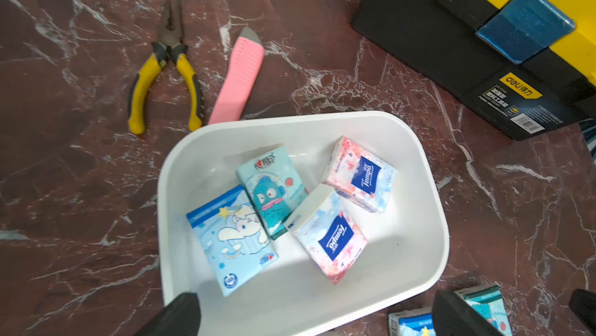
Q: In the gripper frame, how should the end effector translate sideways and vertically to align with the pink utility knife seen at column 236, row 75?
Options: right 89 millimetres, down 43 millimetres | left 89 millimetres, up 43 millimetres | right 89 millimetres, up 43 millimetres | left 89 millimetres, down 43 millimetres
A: left 89 millimetres, up 43 millimetres
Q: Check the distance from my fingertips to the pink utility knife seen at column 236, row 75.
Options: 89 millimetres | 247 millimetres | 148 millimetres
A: 247 millimetres
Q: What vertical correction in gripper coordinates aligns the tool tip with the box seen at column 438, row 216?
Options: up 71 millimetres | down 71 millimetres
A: down 71 millimetres
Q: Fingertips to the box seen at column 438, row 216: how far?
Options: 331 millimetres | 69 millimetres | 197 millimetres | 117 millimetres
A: 197 millimetres
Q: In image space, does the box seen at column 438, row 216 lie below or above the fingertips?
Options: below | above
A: above
